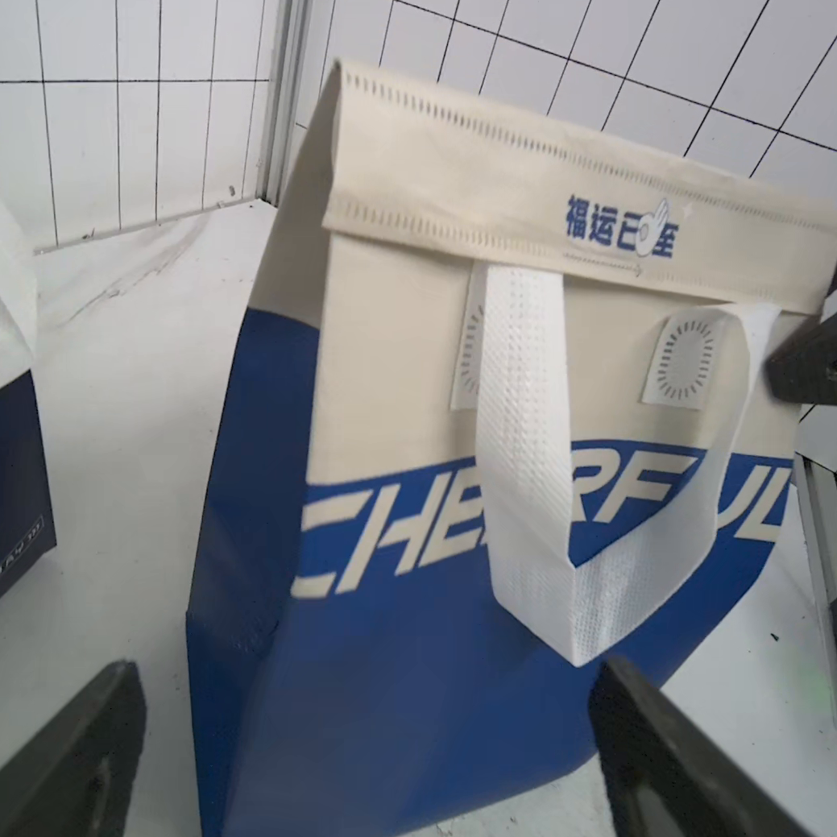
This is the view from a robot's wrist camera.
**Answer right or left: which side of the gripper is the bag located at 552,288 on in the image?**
right

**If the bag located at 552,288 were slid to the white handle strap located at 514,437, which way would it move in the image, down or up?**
down

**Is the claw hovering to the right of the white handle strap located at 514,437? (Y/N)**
N

